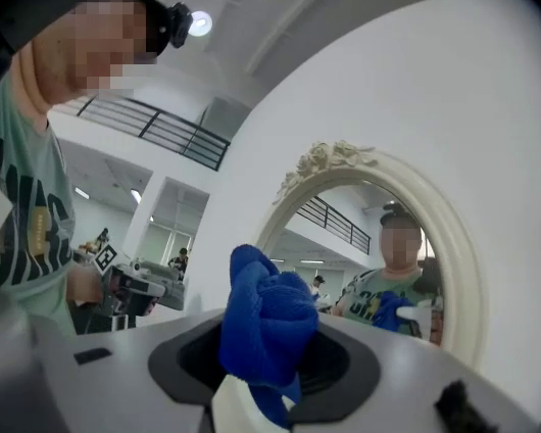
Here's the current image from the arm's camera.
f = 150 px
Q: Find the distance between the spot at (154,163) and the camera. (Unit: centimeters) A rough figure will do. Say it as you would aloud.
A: two hundred thirteen centimetres
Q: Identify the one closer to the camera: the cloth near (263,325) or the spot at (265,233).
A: the cloth near (263,325)
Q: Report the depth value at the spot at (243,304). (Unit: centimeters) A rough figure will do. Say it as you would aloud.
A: seven centimetres
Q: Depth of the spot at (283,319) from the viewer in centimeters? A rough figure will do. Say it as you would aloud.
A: seven centimetres
